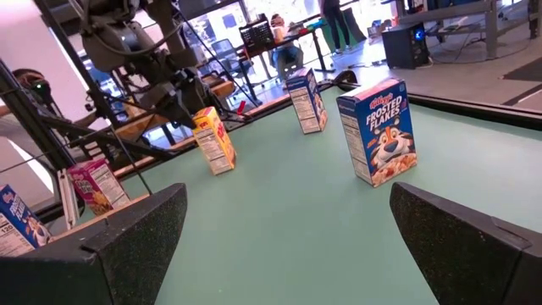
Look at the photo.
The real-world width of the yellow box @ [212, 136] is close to 6 cm.
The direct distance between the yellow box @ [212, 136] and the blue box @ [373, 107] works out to 31 cm.
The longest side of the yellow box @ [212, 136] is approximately 13 cm.
